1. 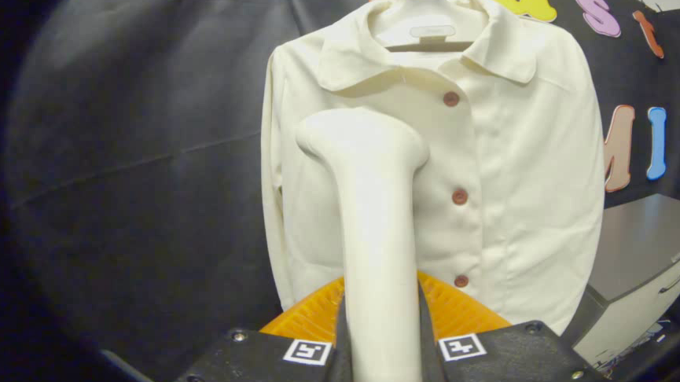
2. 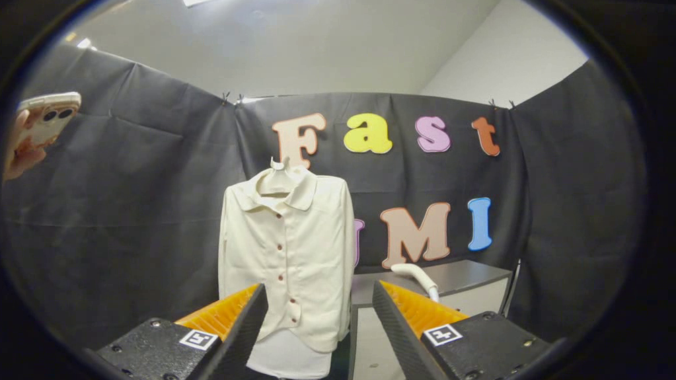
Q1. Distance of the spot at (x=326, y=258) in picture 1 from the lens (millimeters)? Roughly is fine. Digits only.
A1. 265

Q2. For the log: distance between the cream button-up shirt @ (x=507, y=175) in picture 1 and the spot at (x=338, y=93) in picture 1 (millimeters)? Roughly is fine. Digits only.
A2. 183

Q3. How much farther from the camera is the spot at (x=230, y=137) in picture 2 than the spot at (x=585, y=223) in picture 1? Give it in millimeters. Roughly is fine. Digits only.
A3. 773

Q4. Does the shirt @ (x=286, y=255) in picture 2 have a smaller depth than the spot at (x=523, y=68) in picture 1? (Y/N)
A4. N

